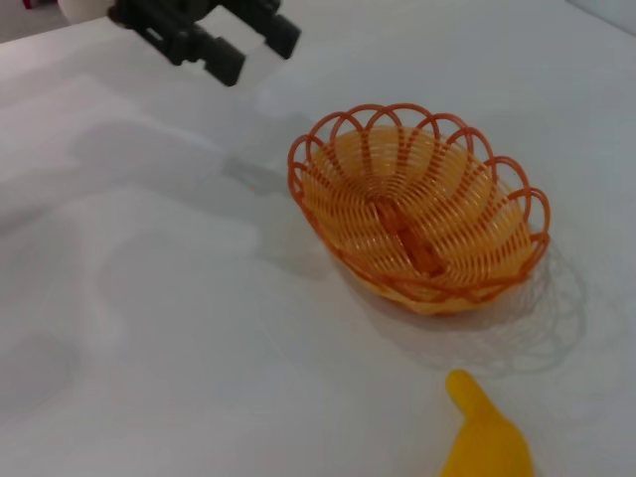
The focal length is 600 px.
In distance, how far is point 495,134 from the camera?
44.0cm

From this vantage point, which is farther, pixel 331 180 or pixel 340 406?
pixel 331 180

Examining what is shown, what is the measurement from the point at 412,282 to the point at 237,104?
0.297 meters

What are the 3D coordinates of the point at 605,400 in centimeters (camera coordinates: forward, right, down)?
(27.7, 12.8, 7.4)

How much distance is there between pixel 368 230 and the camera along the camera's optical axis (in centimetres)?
37.2

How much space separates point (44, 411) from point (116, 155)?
0.232 metres

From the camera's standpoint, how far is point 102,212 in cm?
42.7

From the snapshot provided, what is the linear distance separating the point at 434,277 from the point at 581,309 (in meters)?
0.077

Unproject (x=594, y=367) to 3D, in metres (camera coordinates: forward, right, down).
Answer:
(0.291, 0.129, 0.061)

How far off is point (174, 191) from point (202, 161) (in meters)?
0.038

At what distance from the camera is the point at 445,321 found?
0.320m

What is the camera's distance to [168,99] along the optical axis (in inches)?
21.15

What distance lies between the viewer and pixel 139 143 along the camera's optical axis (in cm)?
48.8

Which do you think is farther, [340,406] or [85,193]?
[85,193]

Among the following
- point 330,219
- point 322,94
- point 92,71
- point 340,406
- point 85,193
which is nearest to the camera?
point 340,406

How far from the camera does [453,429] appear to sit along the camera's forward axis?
27.5cm

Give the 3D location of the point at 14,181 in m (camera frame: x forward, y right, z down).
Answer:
(0.468, -0.238, -0.045)

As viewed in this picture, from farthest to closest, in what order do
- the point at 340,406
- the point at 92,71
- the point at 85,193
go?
1. the point at 92,71
2. the point at 85,193
3. the point at 340,406

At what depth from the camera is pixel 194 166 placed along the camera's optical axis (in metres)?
0.456

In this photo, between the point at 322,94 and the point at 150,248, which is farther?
the point at 322,94

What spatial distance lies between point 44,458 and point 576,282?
0.935 ft

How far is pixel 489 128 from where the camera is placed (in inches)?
17.57

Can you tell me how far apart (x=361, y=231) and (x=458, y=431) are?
0.139 m
